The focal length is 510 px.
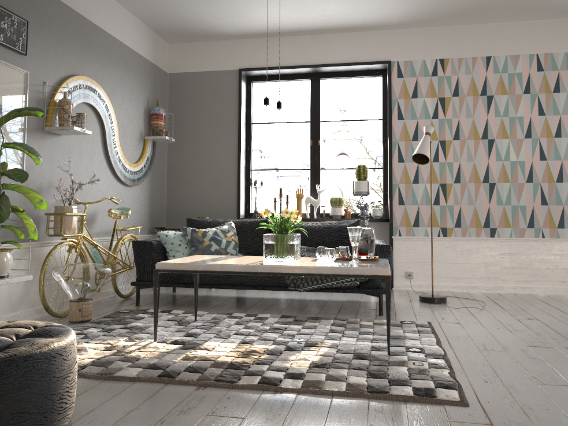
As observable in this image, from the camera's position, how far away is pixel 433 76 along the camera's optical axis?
18.9ft

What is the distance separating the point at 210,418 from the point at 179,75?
5.10 meters

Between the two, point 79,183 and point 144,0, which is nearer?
point 79,183

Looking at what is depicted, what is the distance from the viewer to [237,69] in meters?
6.22

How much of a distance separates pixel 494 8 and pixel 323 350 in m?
4.18

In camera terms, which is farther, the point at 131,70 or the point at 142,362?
the point at 131,70

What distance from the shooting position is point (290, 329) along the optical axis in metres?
3.63

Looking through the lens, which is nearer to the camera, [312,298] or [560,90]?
[312,298]

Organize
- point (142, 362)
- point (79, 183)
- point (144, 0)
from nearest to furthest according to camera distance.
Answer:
point (142, 362) < point (79, 183) < point (144, 0)

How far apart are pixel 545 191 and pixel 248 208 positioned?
339 centimetres

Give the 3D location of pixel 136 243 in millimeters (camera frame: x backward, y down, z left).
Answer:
(-4660, 270, 1336)

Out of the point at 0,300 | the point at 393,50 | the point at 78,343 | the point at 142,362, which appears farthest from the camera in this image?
the point at 393,50

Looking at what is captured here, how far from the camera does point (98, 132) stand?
486 cm

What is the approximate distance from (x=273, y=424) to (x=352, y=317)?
7.44ft

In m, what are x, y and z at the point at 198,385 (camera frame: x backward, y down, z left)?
(-2.45, 0.81, 0.40)

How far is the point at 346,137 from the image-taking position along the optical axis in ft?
121

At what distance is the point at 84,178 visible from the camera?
465 cm

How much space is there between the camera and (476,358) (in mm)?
2967

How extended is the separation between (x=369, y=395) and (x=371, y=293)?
1960 mm

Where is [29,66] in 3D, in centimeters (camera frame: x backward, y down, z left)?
(-389, -113, 197)

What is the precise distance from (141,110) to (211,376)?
393 centimetres

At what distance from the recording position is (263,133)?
37971mm

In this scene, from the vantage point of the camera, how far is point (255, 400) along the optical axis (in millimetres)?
2268
